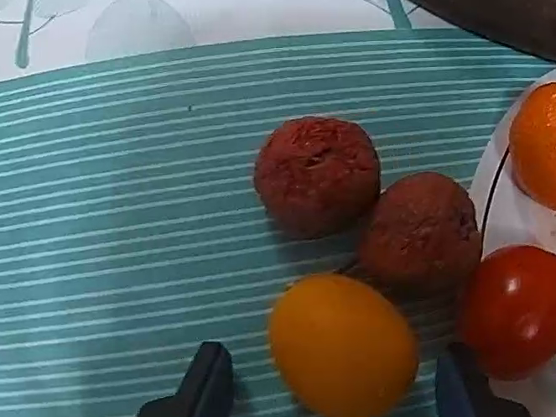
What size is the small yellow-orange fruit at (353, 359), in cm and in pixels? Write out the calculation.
Actual span ≈ 3.6 cm
Edges: (281, 293), (399, 402)
Span in the image = √((399 − 281)² + (402 − 293)²) = 161 px
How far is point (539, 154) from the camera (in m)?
0.13
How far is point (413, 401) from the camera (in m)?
0.13
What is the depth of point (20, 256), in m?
0.12
